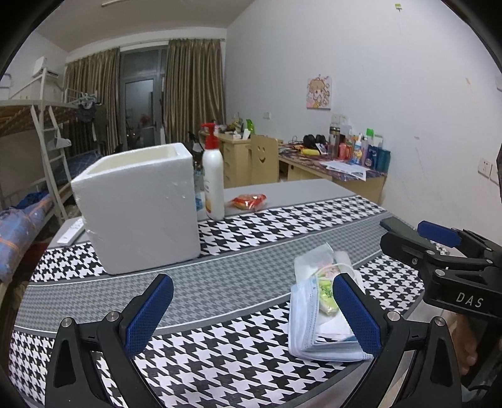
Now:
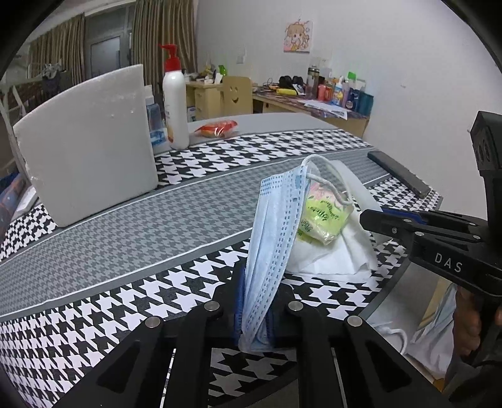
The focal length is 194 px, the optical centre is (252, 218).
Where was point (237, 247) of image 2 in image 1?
[264, 312]
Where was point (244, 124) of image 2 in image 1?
[271, 197]
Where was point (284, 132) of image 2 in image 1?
[307, 205]
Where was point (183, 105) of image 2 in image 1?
[220, 182]
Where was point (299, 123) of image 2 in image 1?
[320, 194]
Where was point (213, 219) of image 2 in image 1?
[247, 289]
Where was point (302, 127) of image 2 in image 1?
[323, 198]
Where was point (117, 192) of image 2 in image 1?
[165, 256]
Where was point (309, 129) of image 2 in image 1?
[329, 199]
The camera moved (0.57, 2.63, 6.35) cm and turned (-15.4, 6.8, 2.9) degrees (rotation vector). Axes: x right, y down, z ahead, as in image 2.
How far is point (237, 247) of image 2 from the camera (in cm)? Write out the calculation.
Same point in image 1: (264, 312)
Lens distortion: too large to triangulate
Depth ≈ 17.3 cm
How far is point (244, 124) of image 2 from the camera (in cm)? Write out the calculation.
Same point in image 1: (271, 197)
Lens distortion: too large to triangulate
Depth ≈ 43.7 cm
